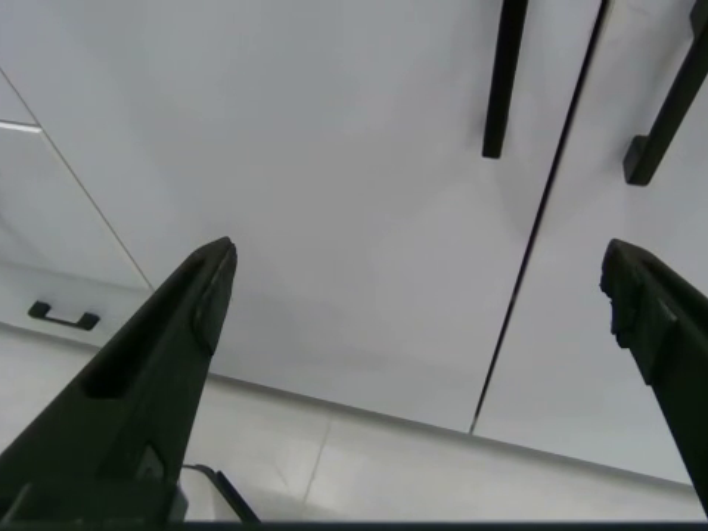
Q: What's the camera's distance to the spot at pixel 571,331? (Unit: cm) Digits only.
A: 39.2
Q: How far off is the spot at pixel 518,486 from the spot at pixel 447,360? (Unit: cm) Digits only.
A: 31.9
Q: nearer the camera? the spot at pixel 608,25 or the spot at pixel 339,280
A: spot at pixel 608,25
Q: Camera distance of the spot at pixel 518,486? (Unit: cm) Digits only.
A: 67.6
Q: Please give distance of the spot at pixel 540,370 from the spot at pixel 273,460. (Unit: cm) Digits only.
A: 45.5
